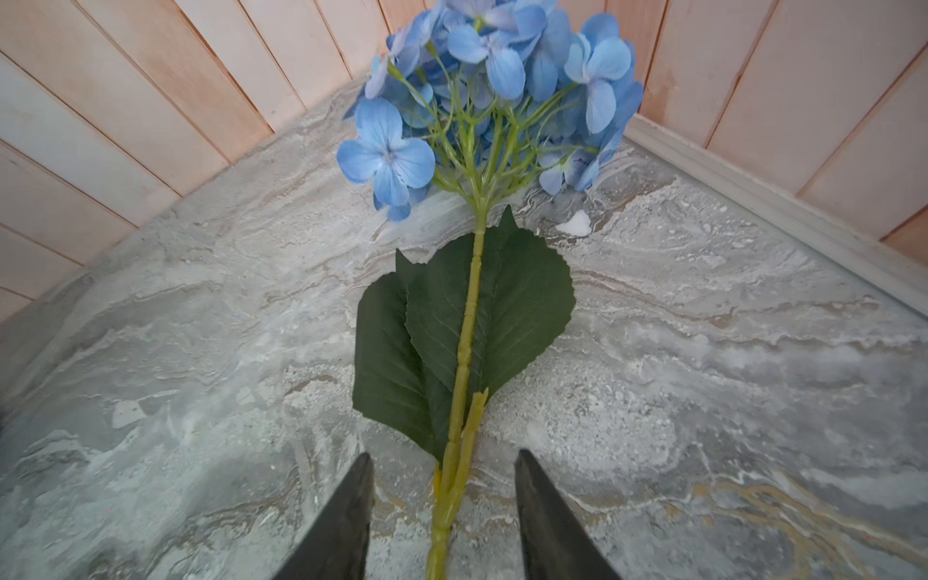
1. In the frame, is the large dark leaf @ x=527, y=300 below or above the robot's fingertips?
above
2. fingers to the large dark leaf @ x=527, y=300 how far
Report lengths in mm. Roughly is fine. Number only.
108
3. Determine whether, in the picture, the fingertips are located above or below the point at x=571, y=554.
above
